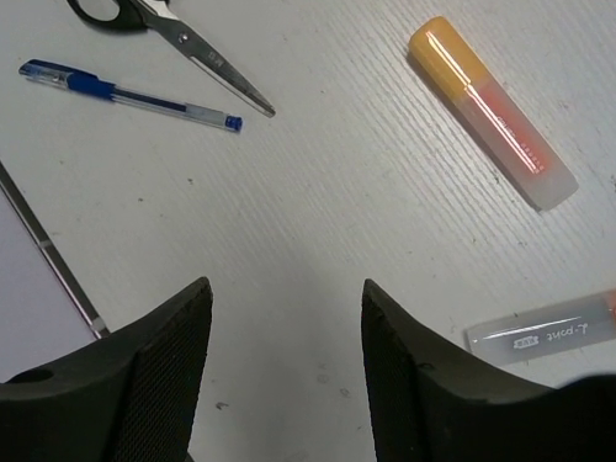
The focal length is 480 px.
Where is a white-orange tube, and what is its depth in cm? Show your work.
Location: (583, 322)
Edges: (579, 298), (590, 345)
Size in pixels = √((590 - 579)² + (345 - 298)²) = 48 px
Actual size ≈ 2.5 cm
Distance from the camera = focal length · actual size / size in pixels = 480 · 2.5 / 48 = 25.0 cm
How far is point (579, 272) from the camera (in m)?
0.26
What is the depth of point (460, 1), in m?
0.26
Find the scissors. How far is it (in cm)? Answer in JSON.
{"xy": [145, 1], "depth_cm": 29.0}
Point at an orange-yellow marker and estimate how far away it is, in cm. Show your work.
Location: (492, 112)
Edges: (419, 29), (559, 203)
Size in pixels = √((559 - 419)² + (203 - 29)²) = 223 px
Actual size ≈ 11.7 cm
Distance from the camera = focal length · actual size / size in pixels = 480 · 11.7 / 223 = 25.2 cm
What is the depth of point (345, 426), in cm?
28.5
